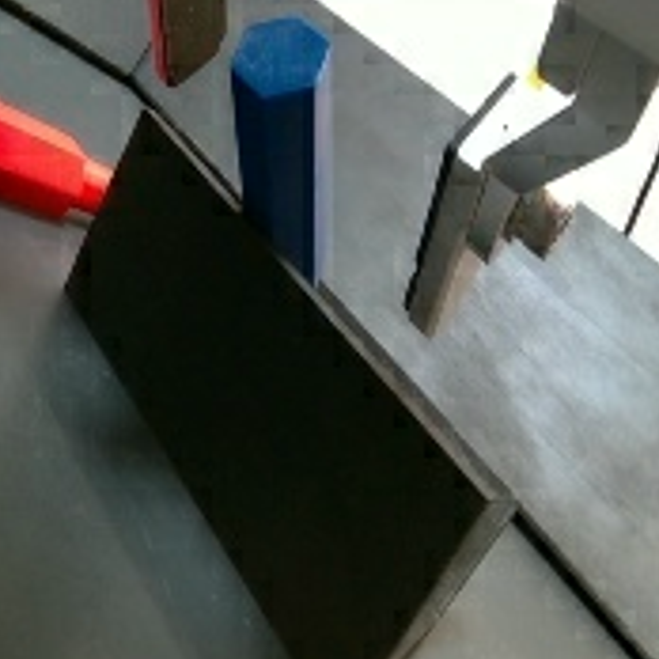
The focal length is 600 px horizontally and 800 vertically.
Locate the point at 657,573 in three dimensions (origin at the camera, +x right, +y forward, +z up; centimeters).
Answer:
(16.7, 33.0, -9.4)

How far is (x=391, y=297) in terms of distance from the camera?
0.40m

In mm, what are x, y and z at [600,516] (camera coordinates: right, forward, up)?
(145, 342, -75)

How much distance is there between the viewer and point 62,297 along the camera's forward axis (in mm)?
169

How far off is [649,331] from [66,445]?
38.2cm

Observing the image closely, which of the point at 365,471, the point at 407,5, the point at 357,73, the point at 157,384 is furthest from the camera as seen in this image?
the point at 407,5

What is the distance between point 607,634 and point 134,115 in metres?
0.38

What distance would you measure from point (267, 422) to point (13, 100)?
206 millimetres

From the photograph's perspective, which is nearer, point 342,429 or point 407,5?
point 342,429

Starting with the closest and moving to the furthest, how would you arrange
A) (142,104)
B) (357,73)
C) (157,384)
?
(157,384), (142,104), (357,73)

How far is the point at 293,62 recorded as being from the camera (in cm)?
12.5

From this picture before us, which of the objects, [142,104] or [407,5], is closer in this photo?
[142,104]

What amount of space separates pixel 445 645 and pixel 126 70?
1.410 ft

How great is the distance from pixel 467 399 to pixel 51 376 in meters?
0.28

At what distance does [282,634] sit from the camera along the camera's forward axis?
0.440 ft

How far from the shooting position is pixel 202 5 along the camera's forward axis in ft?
0.48

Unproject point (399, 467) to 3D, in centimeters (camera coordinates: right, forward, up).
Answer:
(1.4, 12.6, -2.1)

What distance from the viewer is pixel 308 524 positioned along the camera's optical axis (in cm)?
13.4

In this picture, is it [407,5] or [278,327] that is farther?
[407,5]

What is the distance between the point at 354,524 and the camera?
12.9cm

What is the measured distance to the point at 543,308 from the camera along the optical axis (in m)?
0.41

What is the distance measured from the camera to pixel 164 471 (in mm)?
146

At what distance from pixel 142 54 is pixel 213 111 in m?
0.08
